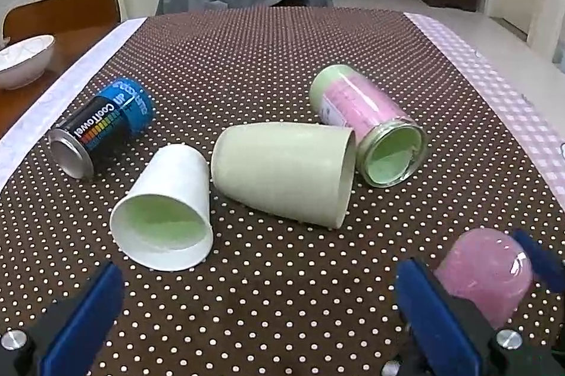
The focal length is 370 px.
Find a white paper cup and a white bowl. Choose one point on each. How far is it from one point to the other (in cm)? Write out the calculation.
White paper cup: at (161, 222), depth: about 26.7 cm
White bowl: at (19, 64), depth: about 53.0 cm
Offset in the image plane: about 41.4 cm
Depth offset = 53.0 - 26.7 = 26.3 cm
Straight-line distance = sqrt(offset in the image plane^2 + depth offset^2) = sqrt(41.4^2 + 26.3^2) = 49.0 cm
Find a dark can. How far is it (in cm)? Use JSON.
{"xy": [118, 112], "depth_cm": 36.0}
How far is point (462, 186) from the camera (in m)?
0.320
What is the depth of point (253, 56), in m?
0.570
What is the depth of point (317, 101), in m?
0.378
